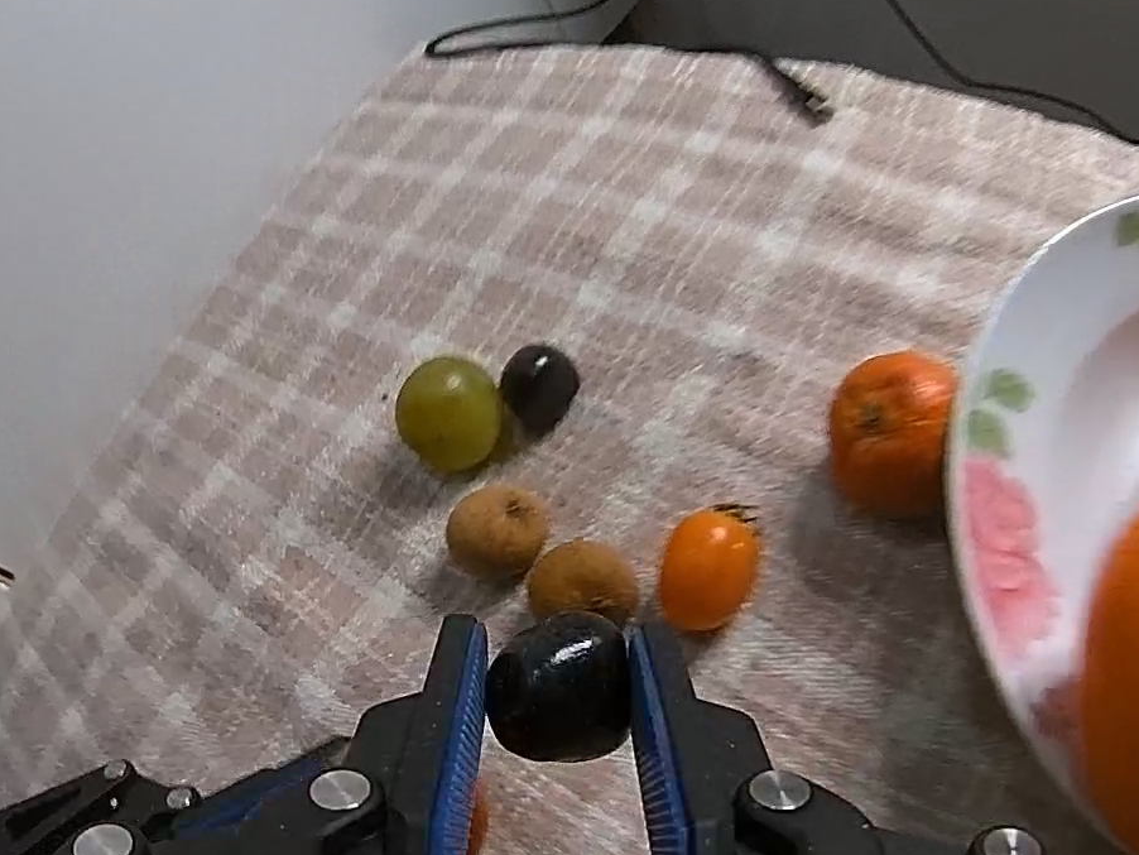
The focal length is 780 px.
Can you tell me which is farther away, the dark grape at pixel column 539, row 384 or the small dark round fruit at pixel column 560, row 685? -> The dark grape
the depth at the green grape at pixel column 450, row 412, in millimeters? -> Around 225 mm
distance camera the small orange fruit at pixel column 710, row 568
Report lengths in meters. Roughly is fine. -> Around 0.18 m
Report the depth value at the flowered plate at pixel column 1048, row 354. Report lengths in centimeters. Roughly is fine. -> Around 16 cm
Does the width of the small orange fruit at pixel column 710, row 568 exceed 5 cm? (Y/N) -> N
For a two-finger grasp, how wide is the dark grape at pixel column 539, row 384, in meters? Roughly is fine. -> Around 0.02 m
